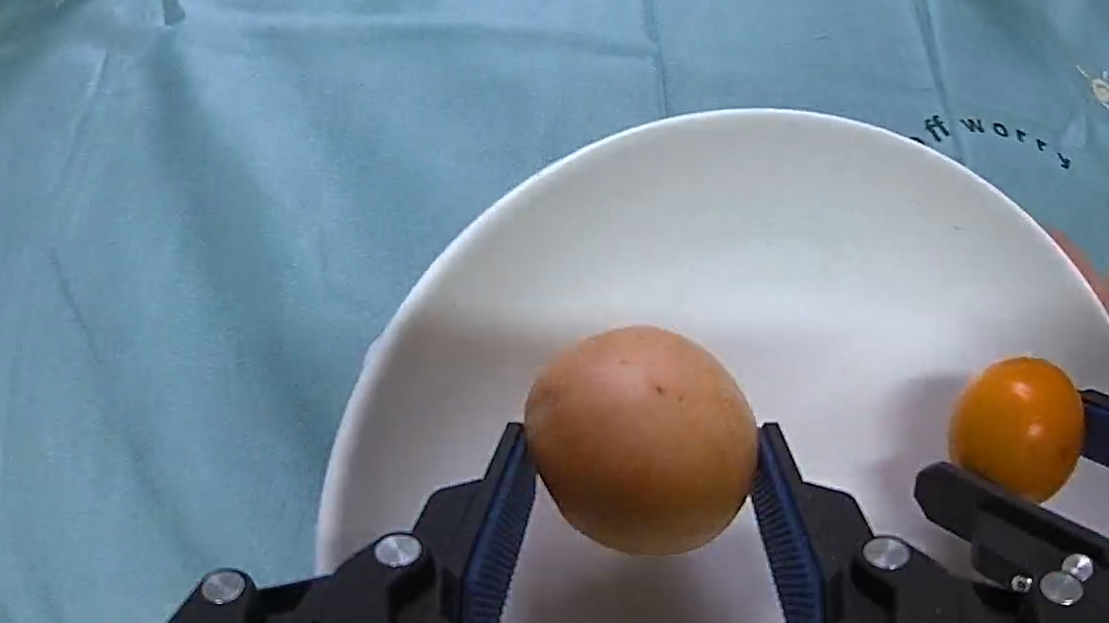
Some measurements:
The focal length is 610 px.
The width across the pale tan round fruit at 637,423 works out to 0.04 meters.
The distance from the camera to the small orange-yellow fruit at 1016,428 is 0.12 meters.
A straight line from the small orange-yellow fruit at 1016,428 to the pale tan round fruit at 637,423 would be 0.09 meters long.
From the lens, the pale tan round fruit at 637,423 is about 0.10 meters away.
